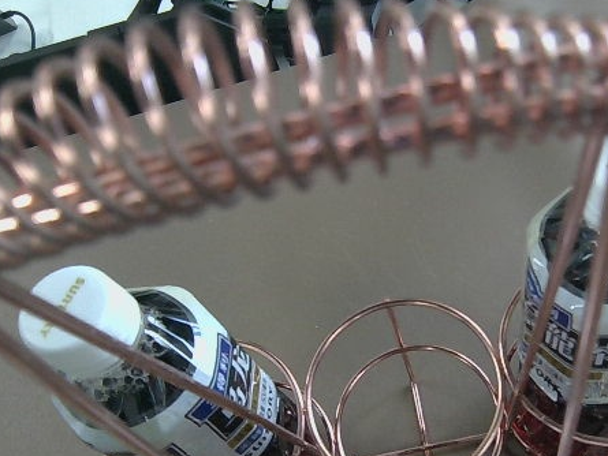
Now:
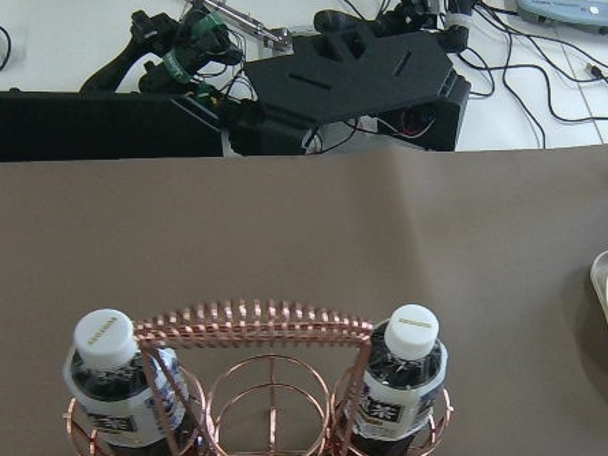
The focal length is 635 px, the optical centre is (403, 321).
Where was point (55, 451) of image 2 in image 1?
out of view
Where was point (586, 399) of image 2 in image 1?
out of view
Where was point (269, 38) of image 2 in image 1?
out of view
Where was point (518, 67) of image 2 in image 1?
out of view
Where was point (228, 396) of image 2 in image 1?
[349, 378]
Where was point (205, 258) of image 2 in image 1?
[282, 203]
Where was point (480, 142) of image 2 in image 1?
out of view
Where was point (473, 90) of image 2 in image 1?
out of view
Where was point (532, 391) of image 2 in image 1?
out of view
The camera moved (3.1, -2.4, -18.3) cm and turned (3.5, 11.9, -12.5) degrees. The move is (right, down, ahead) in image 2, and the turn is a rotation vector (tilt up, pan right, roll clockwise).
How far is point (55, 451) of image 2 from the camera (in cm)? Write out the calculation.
Match in image 1: out of view, so can't triangulate
Depth: about 51.6 cm
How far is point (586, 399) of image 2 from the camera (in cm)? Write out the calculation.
Match in image 1: out of view, so can't triangulate
Depth: about 61.5 cm
